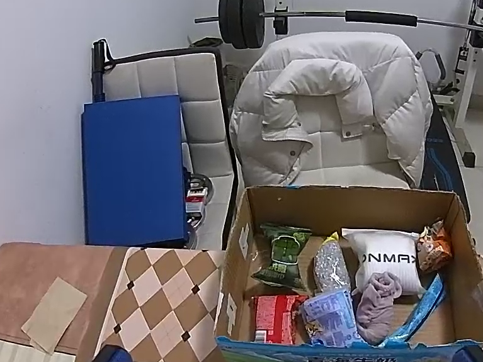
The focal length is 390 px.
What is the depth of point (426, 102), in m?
1.060
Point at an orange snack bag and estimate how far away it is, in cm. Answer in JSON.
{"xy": [436, 245], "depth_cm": 54.5}
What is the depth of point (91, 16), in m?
0.904
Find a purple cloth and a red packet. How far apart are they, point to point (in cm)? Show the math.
Purple cloth: at (376, 305), depth ≈ 48.9 cm
Red packet: at (278, 317), depth ≈ 51.7 cm
Difference in the image plane ≈ 12.9 cm
Depth difference = 51.7 - 48.9 = 2.8 cm
Distance = sqrt(difference in the image plane^2 + depth difference^2) = sqrt(12.9^2 + 2.8^2) = 13.2 cm
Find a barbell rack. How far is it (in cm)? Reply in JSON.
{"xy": [383, 19], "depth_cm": 153.2}
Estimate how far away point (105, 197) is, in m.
1.004
